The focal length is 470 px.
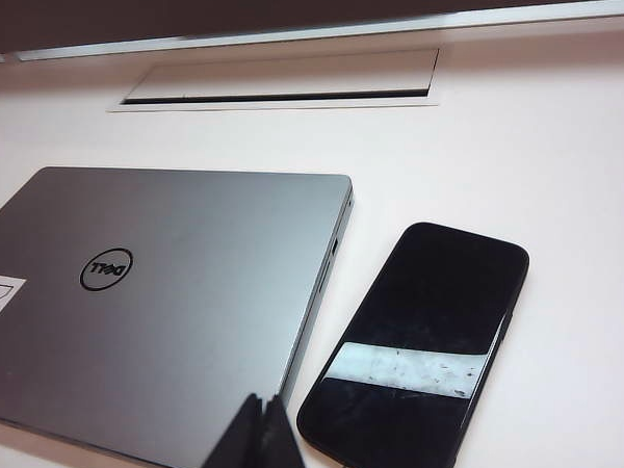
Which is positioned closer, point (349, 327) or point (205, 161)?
point (349, 327)

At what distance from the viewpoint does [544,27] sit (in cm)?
50.2

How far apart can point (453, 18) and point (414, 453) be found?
1.631 feet

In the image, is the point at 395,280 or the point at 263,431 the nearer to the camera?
the point at 263,431

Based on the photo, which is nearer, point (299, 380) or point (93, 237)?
point (299, 380)

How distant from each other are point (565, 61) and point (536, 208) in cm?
20.5

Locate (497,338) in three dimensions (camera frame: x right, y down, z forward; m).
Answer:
(0.102, 0.057, 0.261)

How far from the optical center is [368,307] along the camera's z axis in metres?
0.292

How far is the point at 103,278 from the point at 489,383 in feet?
0.879

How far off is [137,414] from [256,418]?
204mm

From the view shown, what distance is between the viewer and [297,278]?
0.308 m

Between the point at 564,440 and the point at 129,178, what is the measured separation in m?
0.382

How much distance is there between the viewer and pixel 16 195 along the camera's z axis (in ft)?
1.485

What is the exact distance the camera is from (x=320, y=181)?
37.2 cm

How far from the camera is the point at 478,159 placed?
38.1 cm

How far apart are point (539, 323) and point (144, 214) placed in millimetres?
300

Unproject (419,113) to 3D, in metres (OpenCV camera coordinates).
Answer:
(0.101, -0.112, 0.442)

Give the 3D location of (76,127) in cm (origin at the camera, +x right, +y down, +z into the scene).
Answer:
(-28.4, -12.9, 57.2)

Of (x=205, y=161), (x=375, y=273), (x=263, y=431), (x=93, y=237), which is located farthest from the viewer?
(x=205, y=161)

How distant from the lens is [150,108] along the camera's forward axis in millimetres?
566

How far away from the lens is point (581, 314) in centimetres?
27.1

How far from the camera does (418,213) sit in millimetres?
353

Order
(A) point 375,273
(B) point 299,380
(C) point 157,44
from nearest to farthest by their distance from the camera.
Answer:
(B) point 299,380 → (A) point 375,273 → (C) point 157,44
